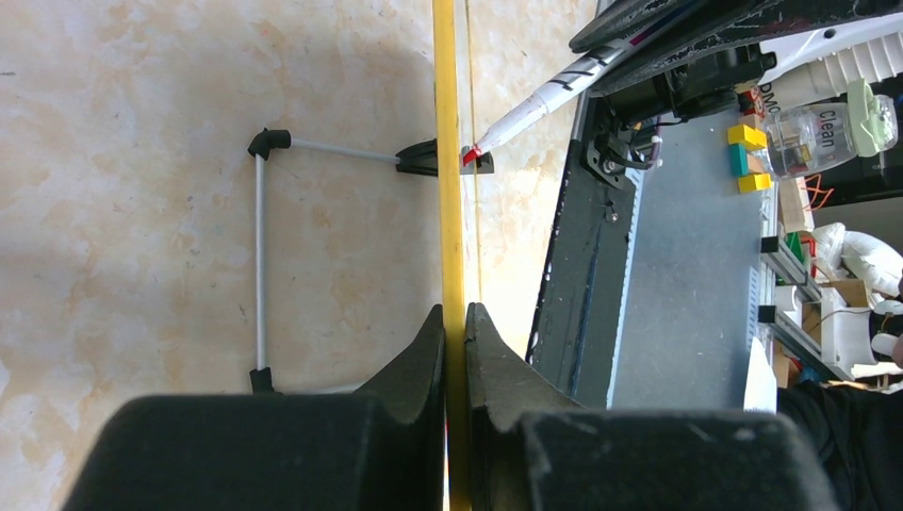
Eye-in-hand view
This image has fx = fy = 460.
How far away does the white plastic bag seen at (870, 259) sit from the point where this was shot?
About 2455 millimetres.
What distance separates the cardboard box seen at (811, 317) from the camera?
About 912 millimetres.
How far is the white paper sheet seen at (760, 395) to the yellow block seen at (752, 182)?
About 337 millimetres.
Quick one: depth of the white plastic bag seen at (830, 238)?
About 2635 millimetres.
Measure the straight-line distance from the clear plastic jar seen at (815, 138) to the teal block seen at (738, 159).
About 153 millimetres.
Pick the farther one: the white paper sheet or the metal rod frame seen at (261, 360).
The white paper sheet.
